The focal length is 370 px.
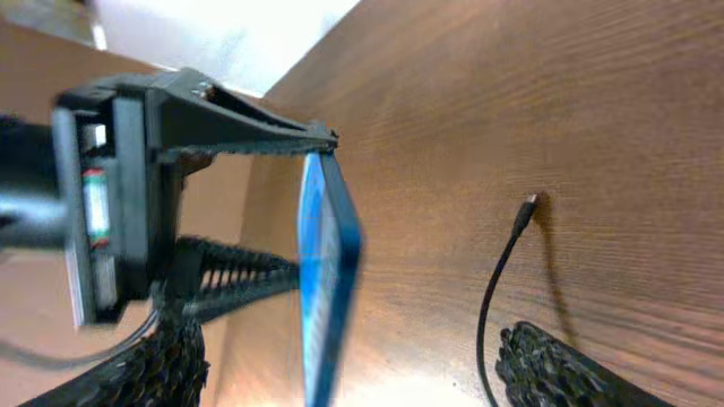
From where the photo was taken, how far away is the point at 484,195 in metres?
0.291

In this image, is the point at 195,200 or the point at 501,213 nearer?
the point at 501,213

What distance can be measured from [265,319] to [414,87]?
48.6 centimetres

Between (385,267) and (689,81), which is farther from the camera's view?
(385,267)

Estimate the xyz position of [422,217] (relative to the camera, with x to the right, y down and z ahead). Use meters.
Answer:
(0.061, 0.015, 0.349)

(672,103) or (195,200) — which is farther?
(195,200)

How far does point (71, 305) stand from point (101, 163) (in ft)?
2.726

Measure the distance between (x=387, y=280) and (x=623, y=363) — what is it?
0.217 meters

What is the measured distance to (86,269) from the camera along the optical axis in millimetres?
143

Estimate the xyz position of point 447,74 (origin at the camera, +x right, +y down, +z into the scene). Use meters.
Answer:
(0.086, -0.125, 0.356)

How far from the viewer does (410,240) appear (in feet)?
1.181

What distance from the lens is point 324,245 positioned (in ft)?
0.409

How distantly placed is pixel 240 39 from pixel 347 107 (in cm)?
34.6

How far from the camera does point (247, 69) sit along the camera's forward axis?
0.839m

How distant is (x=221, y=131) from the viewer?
141mm

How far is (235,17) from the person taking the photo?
2.135 feet

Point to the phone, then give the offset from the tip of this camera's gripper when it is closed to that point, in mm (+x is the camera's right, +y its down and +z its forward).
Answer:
[328,271], offset (-9, -14, 16)

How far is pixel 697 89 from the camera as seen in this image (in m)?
0.187
